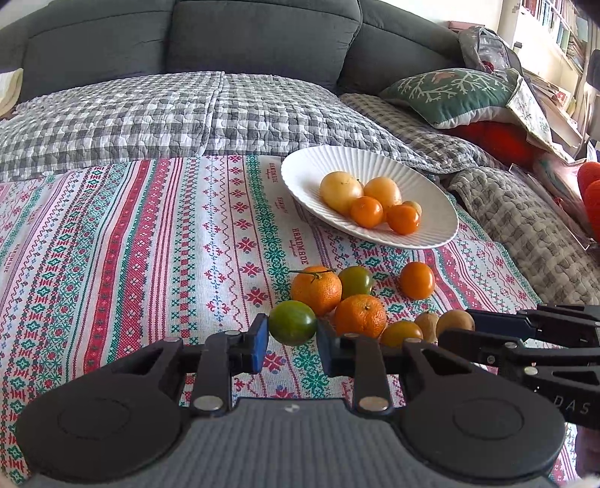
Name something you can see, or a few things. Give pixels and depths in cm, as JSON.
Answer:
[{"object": "tomato", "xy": [293, 322], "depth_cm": 14.4}, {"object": "striped embroidered cloth", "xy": [149, 244], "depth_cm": 22.4}]

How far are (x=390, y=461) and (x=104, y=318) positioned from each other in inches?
8.12

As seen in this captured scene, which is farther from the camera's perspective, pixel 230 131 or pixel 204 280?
pixel 230 131

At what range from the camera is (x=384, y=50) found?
76.2 centimetres

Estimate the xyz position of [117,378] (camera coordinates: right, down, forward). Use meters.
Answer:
(-0.050, 0.037, 0.059)

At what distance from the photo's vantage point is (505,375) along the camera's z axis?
99 millimetres

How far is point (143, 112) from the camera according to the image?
332 mm

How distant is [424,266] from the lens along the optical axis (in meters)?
0.239

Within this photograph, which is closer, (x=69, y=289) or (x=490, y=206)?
(x=69, y=289)

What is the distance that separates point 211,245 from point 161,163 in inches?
7.17

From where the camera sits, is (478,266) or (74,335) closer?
(74,335)

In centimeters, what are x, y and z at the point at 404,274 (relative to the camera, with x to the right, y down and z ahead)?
(9.5, 2.7, 24.1)

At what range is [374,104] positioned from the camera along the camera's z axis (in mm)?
723

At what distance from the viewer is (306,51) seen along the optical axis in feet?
2.352

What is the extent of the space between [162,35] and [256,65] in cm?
33.8

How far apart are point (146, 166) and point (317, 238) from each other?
250mm

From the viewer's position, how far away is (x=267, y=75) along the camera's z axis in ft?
2.285

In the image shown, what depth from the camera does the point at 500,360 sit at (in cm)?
10.9
